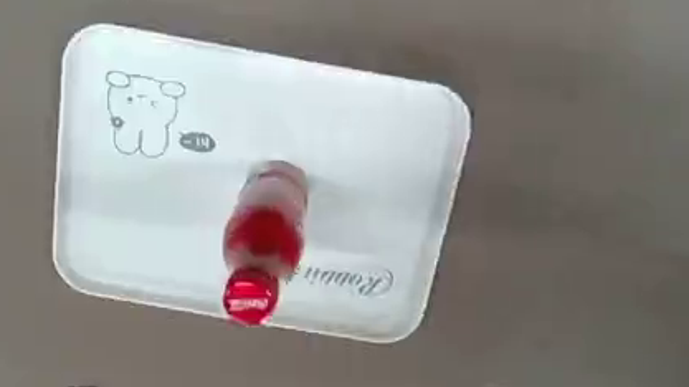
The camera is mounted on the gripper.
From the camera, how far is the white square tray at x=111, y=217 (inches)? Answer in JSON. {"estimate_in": 20.4}
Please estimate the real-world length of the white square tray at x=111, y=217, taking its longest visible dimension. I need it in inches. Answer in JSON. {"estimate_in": 12.4}
